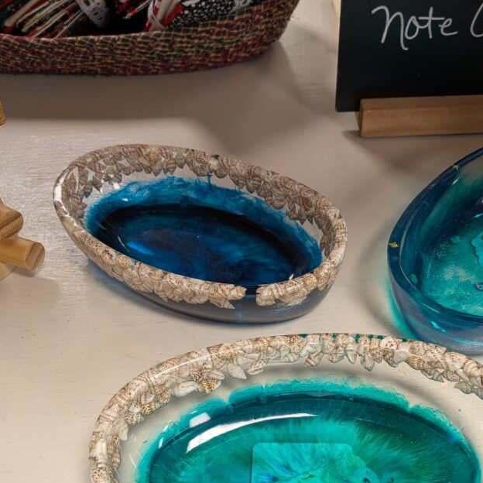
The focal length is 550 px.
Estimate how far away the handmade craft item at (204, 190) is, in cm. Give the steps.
Endpoints: (53, 186), (340, 270)
True size ≈ 24.6 cm
Apparent size = √((340 − 53)² + (270 − 186)²) = 299 px
Depth = focal length × true size / apparent size = 550 × 24.6 / 299 = 45.3 cm
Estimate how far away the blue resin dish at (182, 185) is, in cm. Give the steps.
Endpoints: (53, 192), (340, 268)
True size ≈ 24.5 cm
Apparent size = √((340 − 53)² + (268 − 192)²) = 297 px
Depth = focal length × true size / apparent size = 550 × 24.5 / 297 = 45.4 cm
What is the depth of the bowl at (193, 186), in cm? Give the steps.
Endpoints: (53, 188), (338, 272)
True size ≈ 24.5 cm
Apparent size = √((338 − 53)² + (272 − 188)²) = 297 px
Depth = focal length × true size / apparent size = 550 × 24.5 / 297 = 45.4 cm
